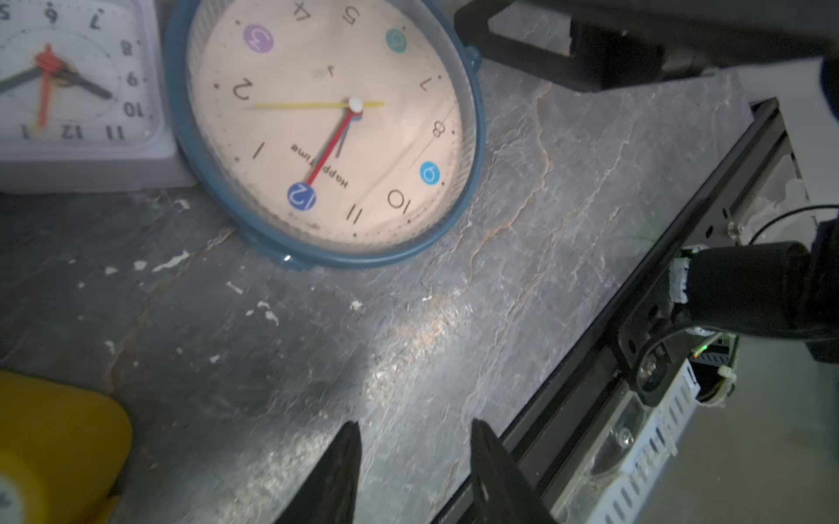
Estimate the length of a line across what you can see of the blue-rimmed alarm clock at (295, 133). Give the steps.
Real size: about 12.4 cm
Endpoints: (179, 133), (484, 133)
Size in the image = 484 - 179 = 305 px
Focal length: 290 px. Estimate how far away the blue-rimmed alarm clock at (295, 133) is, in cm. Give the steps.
Distance from the camera = focal length * real size / size in the image = 290 * 12.4 / 305 = 11.8 cm
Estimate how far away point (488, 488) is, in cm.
7.4
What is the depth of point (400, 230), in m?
0.13
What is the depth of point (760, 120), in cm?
34.3
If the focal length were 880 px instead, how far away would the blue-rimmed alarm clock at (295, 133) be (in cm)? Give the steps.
Distance from the camera = focal length * real size / size in the image = 880 * 12.4 / 305 = 35.8 cm
